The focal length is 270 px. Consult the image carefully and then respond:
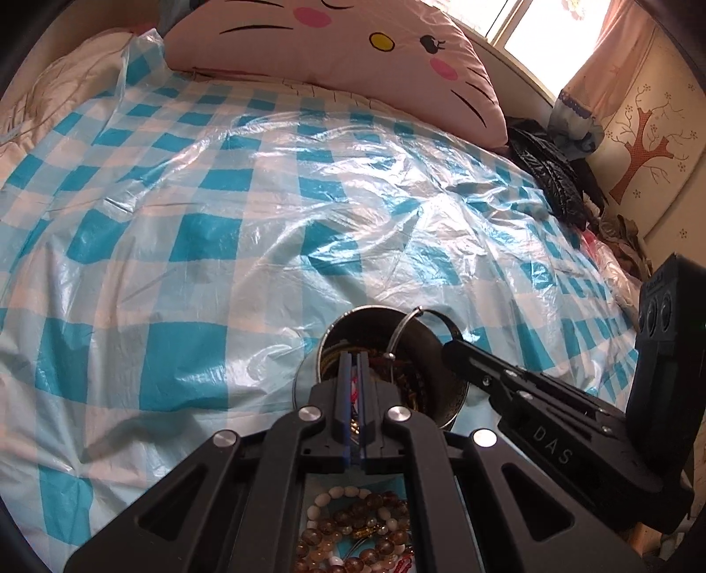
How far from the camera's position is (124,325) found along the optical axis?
129 millimetres

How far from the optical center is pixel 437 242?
303mm

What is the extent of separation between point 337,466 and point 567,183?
106.1 centimetres

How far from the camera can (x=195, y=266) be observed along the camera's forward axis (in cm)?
17.2

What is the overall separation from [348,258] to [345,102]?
21.24 inches

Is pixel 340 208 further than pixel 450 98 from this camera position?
No

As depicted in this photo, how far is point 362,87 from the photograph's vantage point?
0.566 m

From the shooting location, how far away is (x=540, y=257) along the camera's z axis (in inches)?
14.98

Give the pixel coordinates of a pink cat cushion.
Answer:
(344, 57)

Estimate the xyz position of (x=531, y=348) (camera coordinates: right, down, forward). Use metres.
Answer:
(0.189, 0.057, 0.242)

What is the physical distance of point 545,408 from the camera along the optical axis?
8.0 cm

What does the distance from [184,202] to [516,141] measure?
3.364 ft

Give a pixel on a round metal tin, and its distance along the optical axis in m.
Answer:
(446,388), 0.170 m

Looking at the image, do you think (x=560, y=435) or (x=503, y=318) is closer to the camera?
(x=560, y=435)

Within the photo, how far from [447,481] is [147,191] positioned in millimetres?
318

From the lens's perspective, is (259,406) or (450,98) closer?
(259,406)

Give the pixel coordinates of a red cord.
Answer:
(354, 388)

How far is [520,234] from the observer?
43.0 cm

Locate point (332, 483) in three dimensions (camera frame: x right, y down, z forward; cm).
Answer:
(-1.3, 11.6, 13.8)

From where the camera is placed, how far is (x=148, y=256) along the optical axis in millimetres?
163
